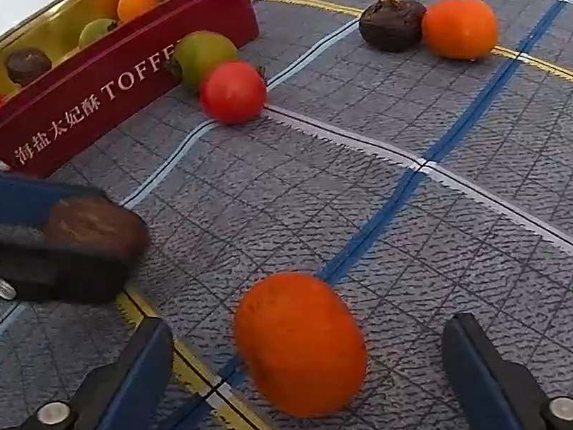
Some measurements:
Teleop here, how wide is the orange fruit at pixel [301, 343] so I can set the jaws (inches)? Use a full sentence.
The orange fruit at pixel [301, 343] is roughly 1.1 in across.
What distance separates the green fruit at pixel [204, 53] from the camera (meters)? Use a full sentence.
The depth of the green fruit at pixel [204, 53] is 0.214 m.
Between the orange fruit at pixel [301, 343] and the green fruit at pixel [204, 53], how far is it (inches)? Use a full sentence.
A straight line from the green fruit at pixel [204, 53] to the orange fruit at pixel [301, 343] would be 6.7 in long.
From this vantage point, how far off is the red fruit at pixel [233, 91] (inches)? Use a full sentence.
The camera is separated from the red fruit at pixel [233, 91] by 7.6 in.
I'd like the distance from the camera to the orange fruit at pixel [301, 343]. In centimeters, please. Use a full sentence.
The orange fruit at pixel [301, 343] lies at roughly 9.3 cm from the camera.
